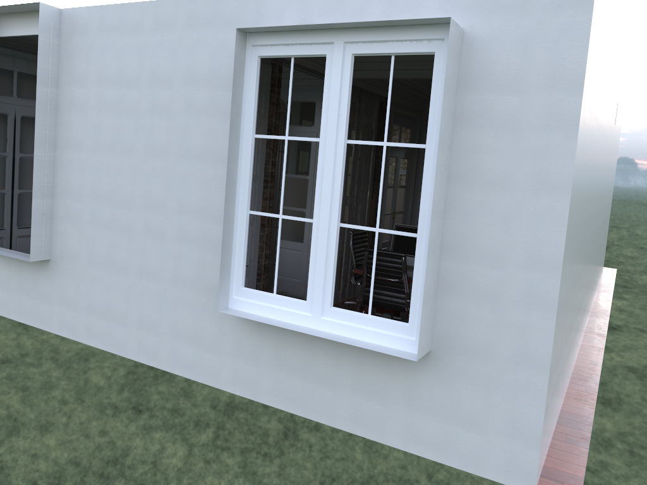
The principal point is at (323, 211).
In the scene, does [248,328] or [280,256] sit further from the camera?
[280,256]

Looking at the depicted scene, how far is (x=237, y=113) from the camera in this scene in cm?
395

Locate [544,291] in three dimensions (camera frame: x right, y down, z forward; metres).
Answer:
(1.26, 0.46, 3.19)

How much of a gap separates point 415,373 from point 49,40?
4.25 metres

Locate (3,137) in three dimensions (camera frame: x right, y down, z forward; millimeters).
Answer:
(-3875, -888, 6775)

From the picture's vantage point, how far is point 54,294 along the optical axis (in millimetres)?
5284

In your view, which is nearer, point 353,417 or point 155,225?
point 353,417

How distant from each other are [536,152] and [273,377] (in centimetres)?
240

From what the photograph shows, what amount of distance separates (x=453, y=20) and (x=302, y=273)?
4.67 metres

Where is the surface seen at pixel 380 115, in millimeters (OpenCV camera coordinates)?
(797, -1339, 7799)

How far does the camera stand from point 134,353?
480cm

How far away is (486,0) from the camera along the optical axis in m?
3.29

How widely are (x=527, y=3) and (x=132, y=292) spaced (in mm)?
3725

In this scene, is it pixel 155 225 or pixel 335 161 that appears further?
pixel 155 225

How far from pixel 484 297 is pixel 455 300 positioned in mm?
180

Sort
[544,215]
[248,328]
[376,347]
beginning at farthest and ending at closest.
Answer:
[248,328] > [376,347] > [544,215]

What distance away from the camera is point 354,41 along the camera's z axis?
11.7ft

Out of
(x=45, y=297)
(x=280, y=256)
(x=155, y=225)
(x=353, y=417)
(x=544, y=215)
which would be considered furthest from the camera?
(x=280, y=256)

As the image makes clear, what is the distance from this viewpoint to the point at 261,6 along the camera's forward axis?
4.04m

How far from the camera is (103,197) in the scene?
4.91 meters

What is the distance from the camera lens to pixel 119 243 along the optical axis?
15.9ft

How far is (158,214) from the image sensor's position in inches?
181

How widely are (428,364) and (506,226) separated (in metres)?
1.00
